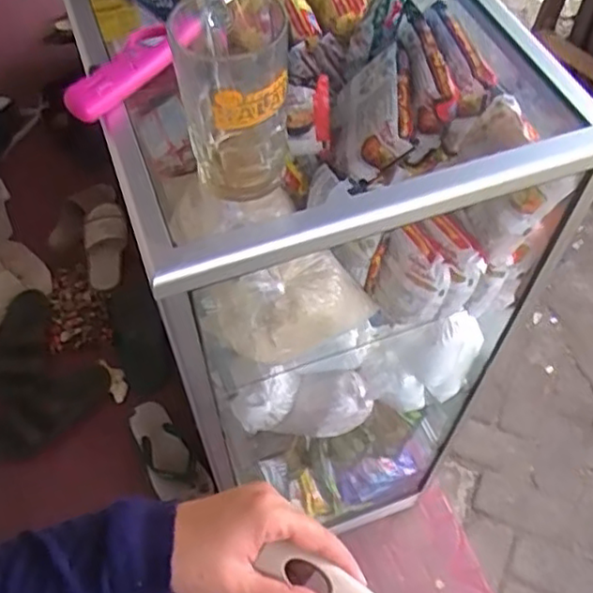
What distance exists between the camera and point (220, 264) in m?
0.45

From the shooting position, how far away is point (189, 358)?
0.58 m

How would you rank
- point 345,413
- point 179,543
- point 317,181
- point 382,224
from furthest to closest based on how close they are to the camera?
point 345,413 > point 317,181 > point 382,224 > point 179,543

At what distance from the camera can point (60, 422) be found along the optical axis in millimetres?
1361

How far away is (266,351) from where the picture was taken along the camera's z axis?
1.952ft

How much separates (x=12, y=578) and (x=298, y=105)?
1.463ft

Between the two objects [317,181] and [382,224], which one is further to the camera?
[317,181]

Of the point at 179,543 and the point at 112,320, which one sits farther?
the point at 112,320

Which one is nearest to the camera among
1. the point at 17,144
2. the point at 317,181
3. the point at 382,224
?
the point at 382,224

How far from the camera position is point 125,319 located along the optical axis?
1.46 m

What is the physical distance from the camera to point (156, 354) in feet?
4.58

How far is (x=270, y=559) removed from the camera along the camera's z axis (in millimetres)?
385

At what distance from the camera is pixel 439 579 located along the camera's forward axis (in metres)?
1.21

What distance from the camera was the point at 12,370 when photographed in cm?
139.9

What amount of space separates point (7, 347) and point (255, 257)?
3.751ft

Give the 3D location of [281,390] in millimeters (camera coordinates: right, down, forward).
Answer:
(-19, 114, 797)

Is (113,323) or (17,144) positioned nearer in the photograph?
(113,323)

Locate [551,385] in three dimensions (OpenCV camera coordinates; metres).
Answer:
(0.577, 0.201, 1.517)

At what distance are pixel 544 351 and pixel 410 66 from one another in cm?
110.5

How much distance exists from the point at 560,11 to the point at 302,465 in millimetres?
1517

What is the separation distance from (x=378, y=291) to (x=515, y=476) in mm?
900

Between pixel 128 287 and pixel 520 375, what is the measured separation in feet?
3.01

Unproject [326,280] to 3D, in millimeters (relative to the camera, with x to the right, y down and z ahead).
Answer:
(26, -15, 587)
